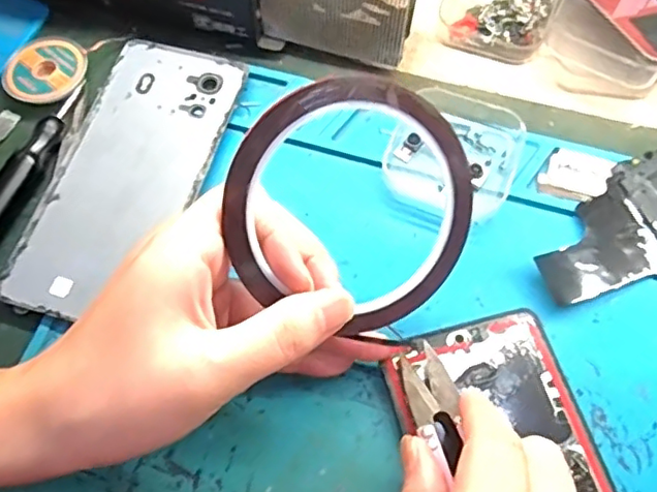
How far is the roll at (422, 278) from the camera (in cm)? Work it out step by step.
Edges: (347, 74), (347, 336)
Physical size ≈ 10.0 cm
Size in the image = 336 - 74 = 262 px
Focal length ≈ 620 px
Depth = focal length * physical size / size in the image = 620 * 10.0 / 262 = 23.7 cm
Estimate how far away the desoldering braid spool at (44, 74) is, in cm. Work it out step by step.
Edges: (3, 70), (86, 70)
Physical size ≈ 4.6 cm
Size in the image = 86 - 3 = 83 px
Depth = focal length * physical size / size in the image = 620 * 4.6 / 83 = 34.4 cm
